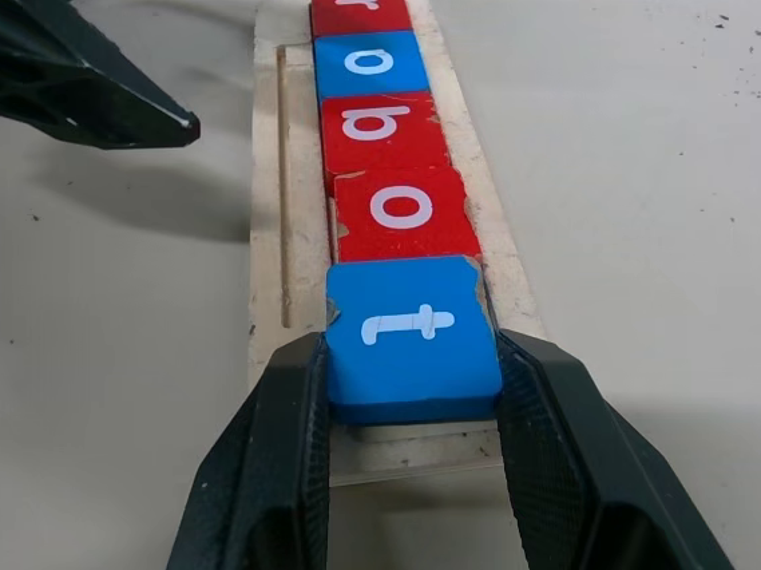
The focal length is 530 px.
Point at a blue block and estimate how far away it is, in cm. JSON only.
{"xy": [411, 340], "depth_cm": 9.1}
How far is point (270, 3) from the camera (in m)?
0.181
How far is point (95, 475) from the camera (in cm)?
9.5
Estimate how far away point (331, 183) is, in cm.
12.5
